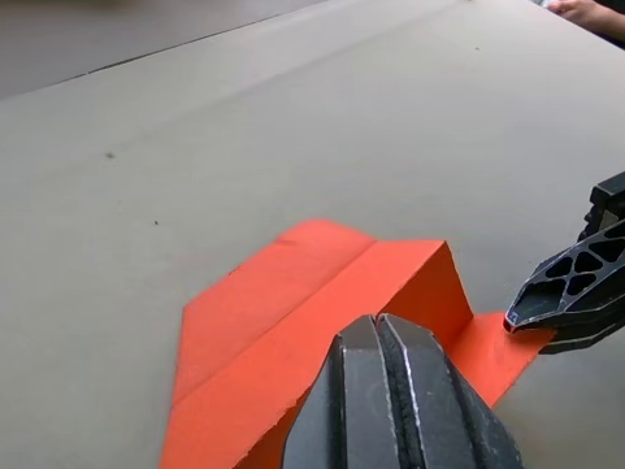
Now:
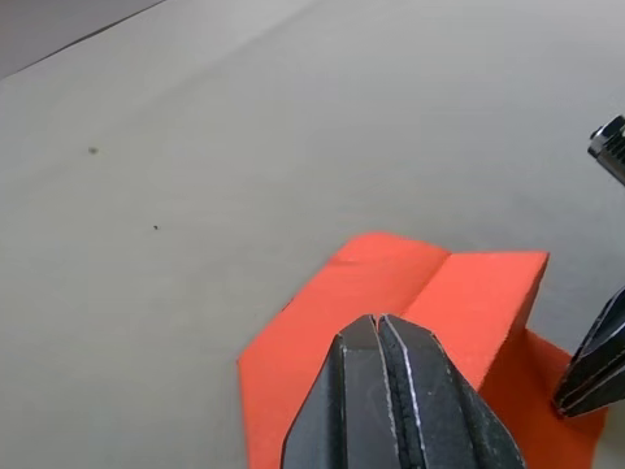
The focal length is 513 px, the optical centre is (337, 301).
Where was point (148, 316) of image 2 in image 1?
[141, 292]
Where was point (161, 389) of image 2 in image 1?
[145, 350]
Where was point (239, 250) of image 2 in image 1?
[224, 250]
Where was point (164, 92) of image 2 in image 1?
[176, 117]
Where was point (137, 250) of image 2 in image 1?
[137, 239]
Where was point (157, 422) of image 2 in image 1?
[138, 375]
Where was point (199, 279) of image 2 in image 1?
[187, 269]
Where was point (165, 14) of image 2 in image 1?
[184, 54]
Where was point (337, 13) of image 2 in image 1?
[333, 72]
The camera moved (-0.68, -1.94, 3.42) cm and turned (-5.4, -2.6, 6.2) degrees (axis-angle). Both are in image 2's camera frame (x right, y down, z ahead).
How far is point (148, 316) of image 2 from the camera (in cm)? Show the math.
Match in image 1: (141, 292)
Lens distortion: small
With the camera's turn undone = (141, 292) rotated by (5.4, 2.6, -6.2) degrees = (164, 264)
Shift in y = 264 - 316 = -52 px
Pixels from centre = 264 - 301 = -37 px
Depth = (focal length * move down - pixels from centre * move ahead) / shift = (513 * (-1.94) - (-37) * 3.42) / (-52) = (-995.22 - (-126.54)) / (-52) = -868.68 / (-52) = 16.7 cm
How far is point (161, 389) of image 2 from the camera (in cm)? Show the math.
Match in image 1: (145, 350)
Lens distortion: small
With the camera's turn undone = (145, 350) rotated by (5.4, 2.6, -6.2) degrees = (176, 320)
Shift in y = 320 - 389 = -69 px
Pixels from centre = 320 - 301 = 19 px
Depth = (focal length * move down - pixels from centre * move ahead) / shift = (513 * (-1.94) - 19 * 3.42) / (-69) = (-995.22 - 64.98) / (-69) = -1060.2 / (-69) = 15.4 cm
